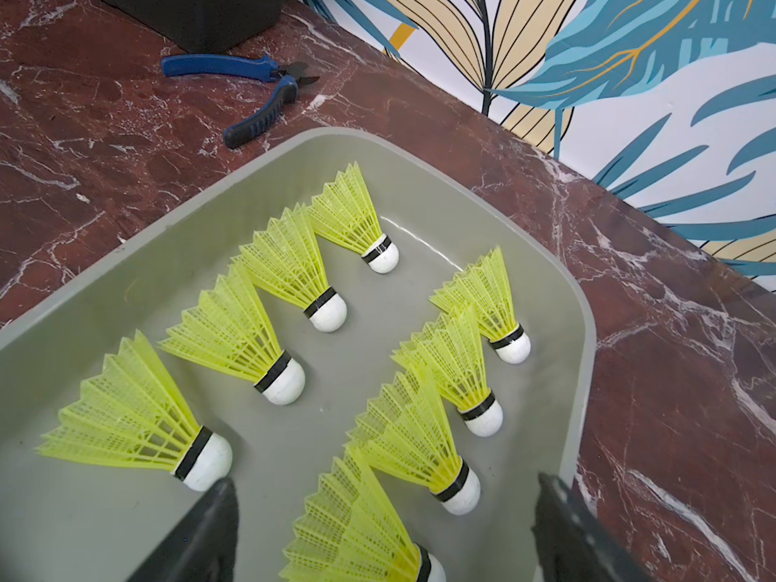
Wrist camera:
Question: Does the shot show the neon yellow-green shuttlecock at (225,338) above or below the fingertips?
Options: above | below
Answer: above

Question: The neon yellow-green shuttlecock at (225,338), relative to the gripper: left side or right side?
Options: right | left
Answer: left

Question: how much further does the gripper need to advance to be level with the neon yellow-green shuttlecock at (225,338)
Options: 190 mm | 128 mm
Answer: 128 mm

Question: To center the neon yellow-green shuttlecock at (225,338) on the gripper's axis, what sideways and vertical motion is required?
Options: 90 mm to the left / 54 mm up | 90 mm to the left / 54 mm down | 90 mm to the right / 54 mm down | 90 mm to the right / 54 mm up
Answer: 90 mm to the left / 54 mm down

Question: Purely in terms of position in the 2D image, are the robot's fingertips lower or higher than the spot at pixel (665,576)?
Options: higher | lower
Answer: higher

